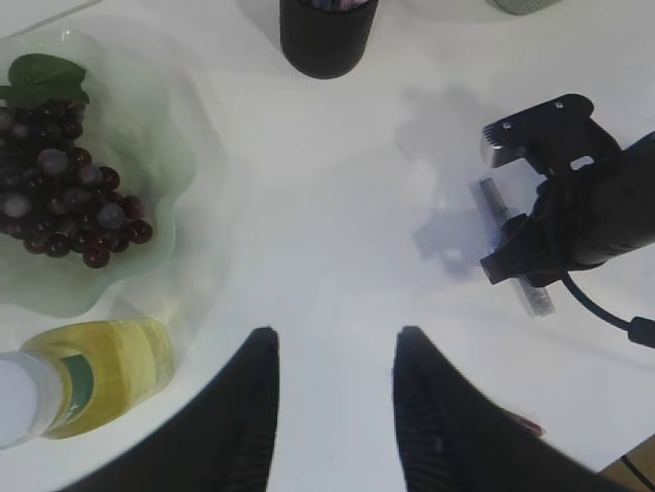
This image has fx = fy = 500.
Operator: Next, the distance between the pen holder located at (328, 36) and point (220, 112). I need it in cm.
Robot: 12.2
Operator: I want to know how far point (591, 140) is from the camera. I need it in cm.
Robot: 31.0
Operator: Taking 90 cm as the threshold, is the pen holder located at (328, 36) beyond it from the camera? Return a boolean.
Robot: False
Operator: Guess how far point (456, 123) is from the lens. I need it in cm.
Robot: 47.2
